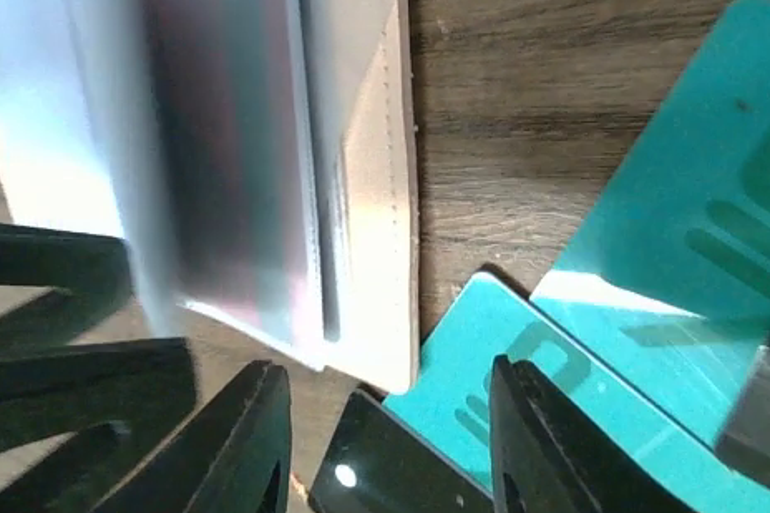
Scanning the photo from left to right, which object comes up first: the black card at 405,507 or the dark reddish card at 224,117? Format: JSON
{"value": "the dark reddish card"}
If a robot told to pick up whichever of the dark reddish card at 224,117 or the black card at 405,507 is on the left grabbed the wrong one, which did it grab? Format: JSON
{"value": "the black card"}
